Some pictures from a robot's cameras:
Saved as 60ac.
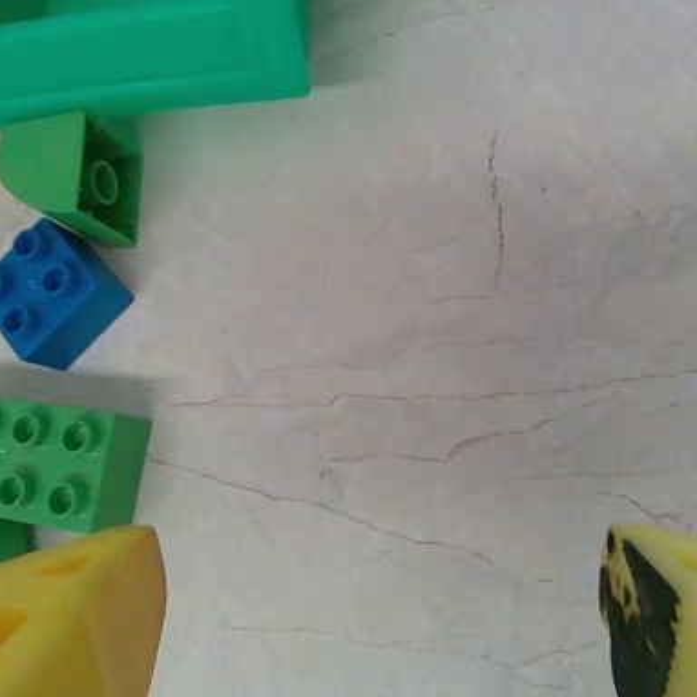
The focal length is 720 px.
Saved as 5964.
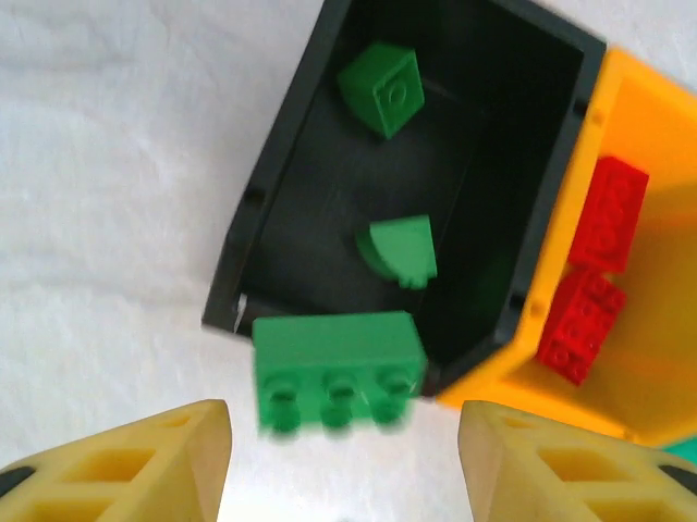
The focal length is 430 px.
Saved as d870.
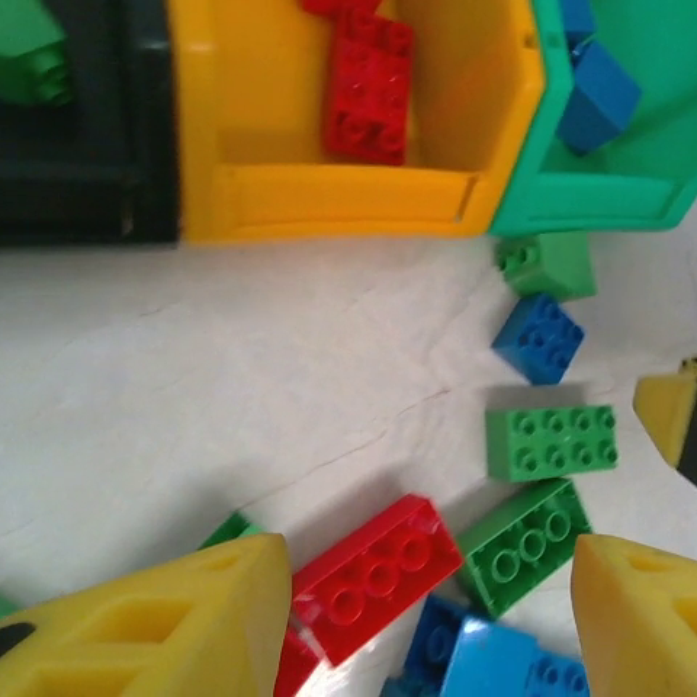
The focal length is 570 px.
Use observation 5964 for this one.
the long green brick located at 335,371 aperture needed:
2.6 centimeters
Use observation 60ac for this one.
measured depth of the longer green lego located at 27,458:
19.3 centimeters
